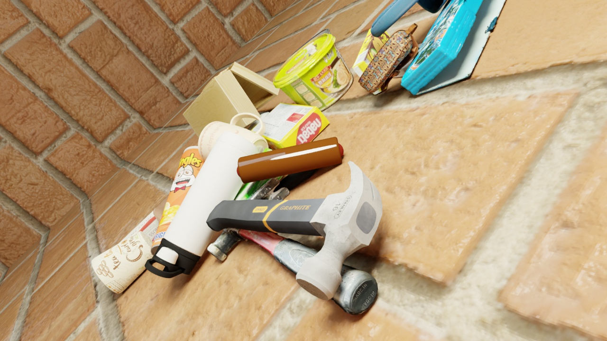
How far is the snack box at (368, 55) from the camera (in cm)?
73.9
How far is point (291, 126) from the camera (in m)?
0.799
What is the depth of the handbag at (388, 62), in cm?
66.7
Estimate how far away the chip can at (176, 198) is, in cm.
76.5
